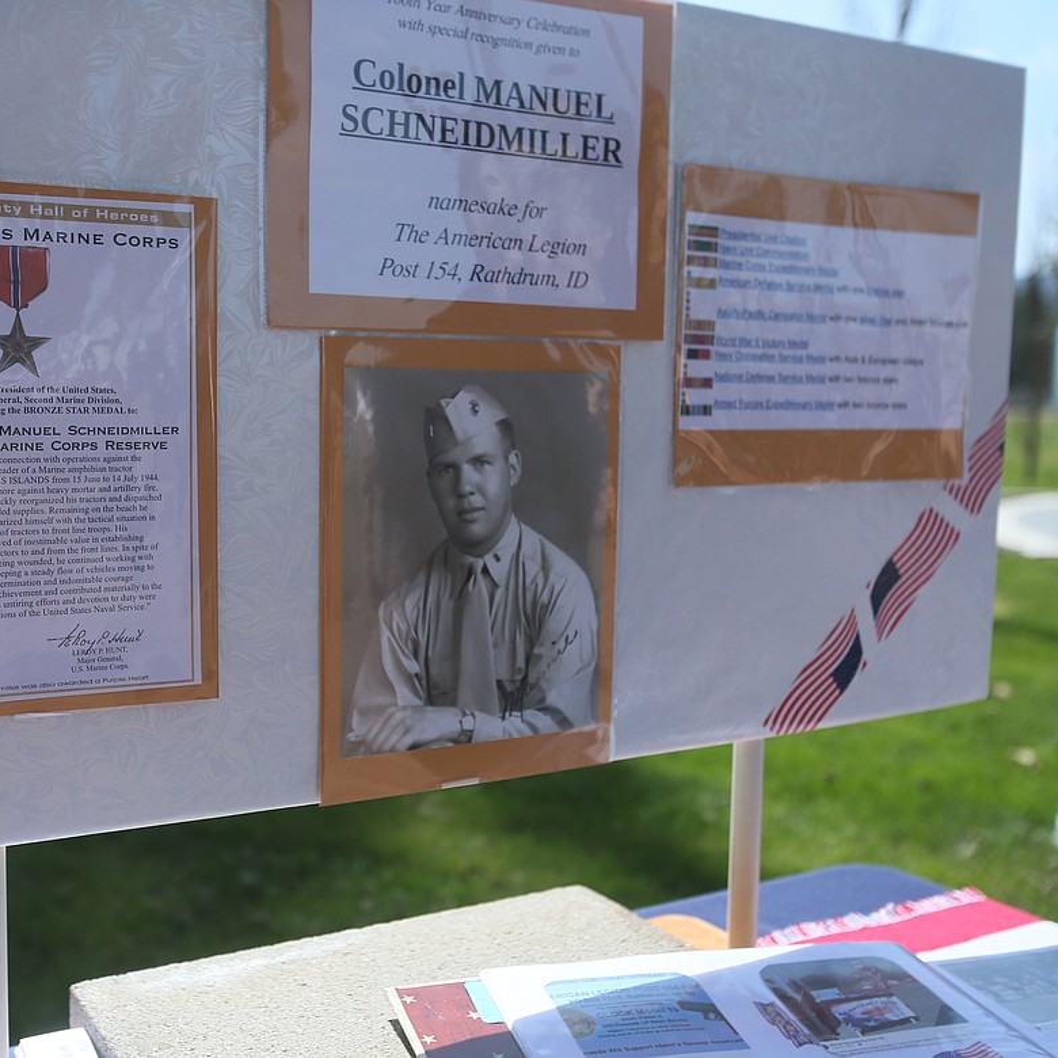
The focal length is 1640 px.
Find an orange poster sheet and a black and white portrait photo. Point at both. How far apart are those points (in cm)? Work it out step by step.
Orange poster sheet: pixel (821, 330), depth ≈ 112.5 cm
Black and white portrait photo: pixel (471, 543), depth ≈ 100.5 cm
Offset in the image plane ≈ 28.3 cm
Depth offset = 112.5 - 100.5 = 12.0 cm
Straight-line distance = √(offset in the image plane² + depth offset²) = √(28.3² + 12.0²) = 30.7 cm
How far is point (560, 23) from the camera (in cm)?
100.0
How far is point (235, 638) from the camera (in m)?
0.95
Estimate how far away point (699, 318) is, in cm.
107.0
